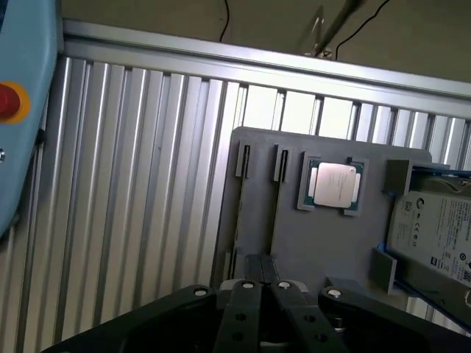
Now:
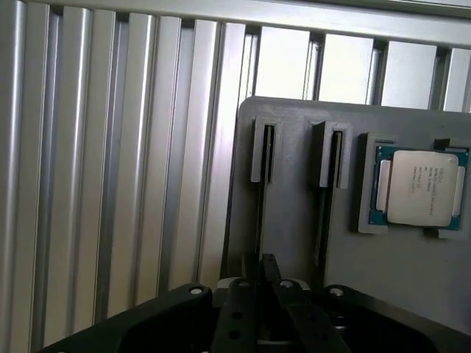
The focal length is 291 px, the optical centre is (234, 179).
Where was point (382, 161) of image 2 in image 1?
[312, 168]
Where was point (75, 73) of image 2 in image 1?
[137, 108]
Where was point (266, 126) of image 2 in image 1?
[246, 145]
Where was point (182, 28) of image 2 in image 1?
[202, 82]
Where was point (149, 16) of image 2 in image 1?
[182, 76]
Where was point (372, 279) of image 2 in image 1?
[307, 238]
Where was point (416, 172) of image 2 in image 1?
[332, 175]
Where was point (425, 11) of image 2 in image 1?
[346, 79]
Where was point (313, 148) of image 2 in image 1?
[274, 158]
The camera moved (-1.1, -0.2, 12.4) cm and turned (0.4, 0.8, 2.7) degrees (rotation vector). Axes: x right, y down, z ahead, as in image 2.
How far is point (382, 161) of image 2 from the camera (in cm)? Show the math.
In image 1: (312, 168)
Lens distortion: small
With the camera's turn undone = (312, 168) rotated by (-0.4, -0.8, -2.7) degrees = (307, 167)
Parallax in x = 307 − 382 = -75 px
Pixels from centre = 307 − 234 = 73 px
Depth = (focal length × move right − pixels from centre × move ahead) / parallax = (291 × (-1.1) − 73 × 12.4) / (-75) = (-320.1 − 905.2) / (-75) = -1225.3 / (-75) = 16.3 cm
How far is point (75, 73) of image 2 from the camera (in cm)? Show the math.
In image 1: (137, 108)
Lens distortion: small
With the camera's turn undone = (137, 108) rotated by (-0.4, -0.8, -2.7) degrees = (129, 115)
Parallax in x = 129 − 75 = 54 px
Pixels from centre = 129 − 234 = -105 px
Depth = (focal length × move right − pixels from centre × move ahead) / parallax = (291 × (-1.1) − (-105) × 12.4) / 54 = (-320.1 − (-1302)) / 54 = 981.9 / 54 = 18.2 cm
